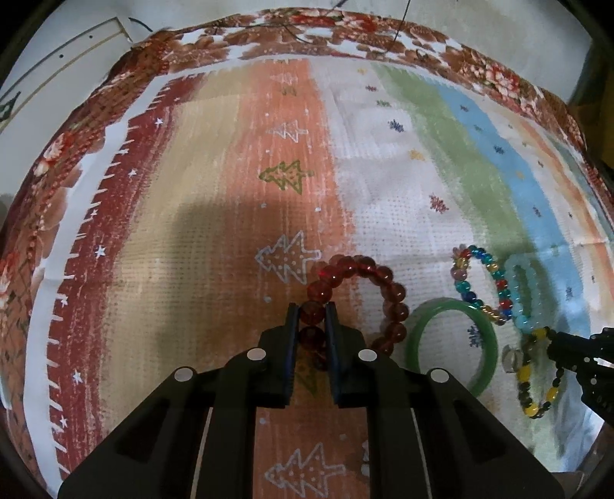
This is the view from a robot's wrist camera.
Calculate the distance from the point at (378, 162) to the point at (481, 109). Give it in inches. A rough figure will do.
approx. 15 in
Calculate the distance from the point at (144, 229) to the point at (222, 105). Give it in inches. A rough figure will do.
approx. 7 in
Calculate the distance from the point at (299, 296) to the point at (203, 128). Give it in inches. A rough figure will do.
approx. 8 in
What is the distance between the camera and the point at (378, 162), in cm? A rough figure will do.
approx. 20 cm
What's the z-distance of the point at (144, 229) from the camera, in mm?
approx. 156 mm
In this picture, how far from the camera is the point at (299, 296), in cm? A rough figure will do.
approx. 14 cm
